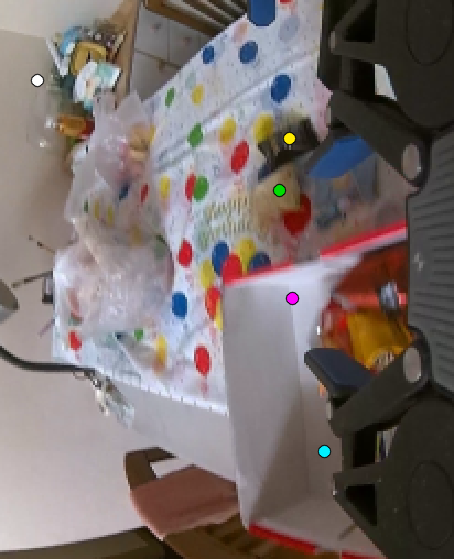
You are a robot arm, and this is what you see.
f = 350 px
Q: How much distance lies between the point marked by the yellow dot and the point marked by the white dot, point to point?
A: approx. 1112 mm
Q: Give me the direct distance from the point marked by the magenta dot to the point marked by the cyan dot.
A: approx. 190 mm
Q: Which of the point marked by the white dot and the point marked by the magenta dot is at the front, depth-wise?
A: the point marked by the magenta dot
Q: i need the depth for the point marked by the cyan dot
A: approx. 359 mm
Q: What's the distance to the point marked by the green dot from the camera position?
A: approx. 389 mm
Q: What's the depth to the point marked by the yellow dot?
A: approx. 390 mm
